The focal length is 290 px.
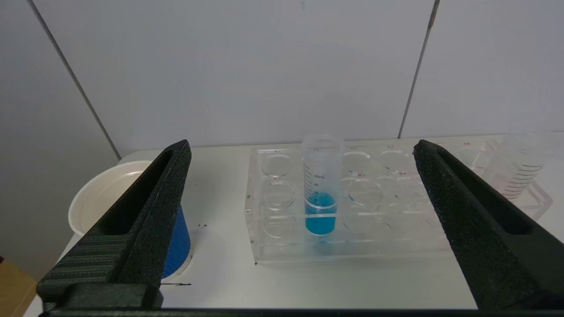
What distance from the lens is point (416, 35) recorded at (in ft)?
0.996

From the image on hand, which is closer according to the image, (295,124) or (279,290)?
(279,290)

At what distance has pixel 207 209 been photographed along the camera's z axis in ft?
1.095

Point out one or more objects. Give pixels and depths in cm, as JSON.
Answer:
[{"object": "blue tube", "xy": [320, 211], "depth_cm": 23.7}]

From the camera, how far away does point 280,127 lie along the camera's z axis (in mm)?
383

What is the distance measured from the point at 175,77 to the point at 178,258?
0.204m

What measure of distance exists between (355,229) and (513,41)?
0.274 meters

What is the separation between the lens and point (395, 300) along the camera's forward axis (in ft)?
0.791

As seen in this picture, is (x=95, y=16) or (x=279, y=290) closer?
(x=279, y=290)

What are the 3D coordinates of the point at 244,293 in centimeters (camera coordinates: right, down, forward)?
(-3.1, 12.3, 25.4)

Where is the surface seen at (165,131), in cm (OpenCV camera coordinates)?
(-15.6, -3.4, 38.9)

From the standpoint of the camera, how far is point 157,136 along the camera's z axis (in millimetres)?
395

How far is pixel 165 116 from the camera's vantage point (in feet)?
1.219

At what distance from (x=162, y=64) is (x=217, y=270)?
234 mm

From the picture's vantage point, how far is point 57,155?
432 millimetres

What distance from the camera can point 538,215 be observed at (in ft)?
0.944

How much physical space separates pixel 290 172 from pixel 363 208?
3.15 inches

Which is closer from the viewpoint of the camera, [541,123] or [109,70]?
[109,70]
